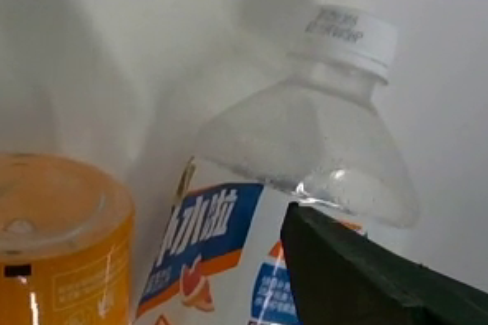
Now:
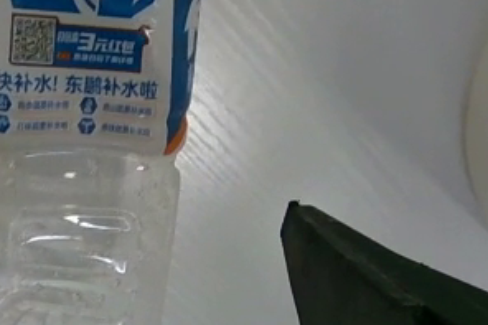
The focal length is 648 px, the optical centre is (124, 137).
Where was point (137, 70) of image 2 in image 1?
out of view
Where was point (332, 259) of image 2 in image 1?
on the gripper
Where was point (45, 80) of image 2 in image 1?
out of view
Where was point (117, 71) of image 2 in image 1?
out of view
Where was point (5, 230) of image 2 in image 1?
out of view
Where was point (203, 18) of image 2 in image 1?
hidden
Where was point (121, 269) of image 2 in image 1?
out of view
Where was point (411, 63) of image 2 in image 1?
out of view
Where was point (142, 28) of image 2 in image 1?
out of view
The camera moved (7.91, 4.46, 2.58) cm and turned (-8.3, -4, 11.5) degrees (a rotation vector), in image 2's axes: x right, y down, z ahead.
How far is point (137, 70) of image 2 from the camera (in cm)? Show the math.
Match in image 1: out of view, so can't triangulate
Depth ≈ 16.0 cm
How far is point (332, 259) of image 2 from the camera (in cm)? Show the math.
Match in image 1: it moves with the camera, so can't triangulate
Depth ≈ 11.7 cm
